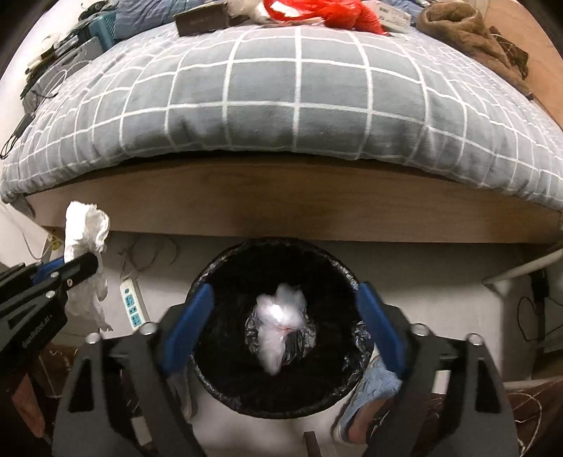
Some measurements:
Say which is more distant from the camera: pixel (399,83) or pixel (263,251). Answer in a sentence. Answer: Ranking pixel (399,83) and pixel (263,251) by depth, the farther comes out as pixel (263,251).
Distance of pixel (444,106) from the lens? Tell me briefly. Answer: The camera depth at pixel (444,106) is 120 millimeters.
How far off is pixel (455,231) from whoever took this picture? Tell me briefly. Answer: Pixel (455,231) has a depth from the camera of 293 millimeters.
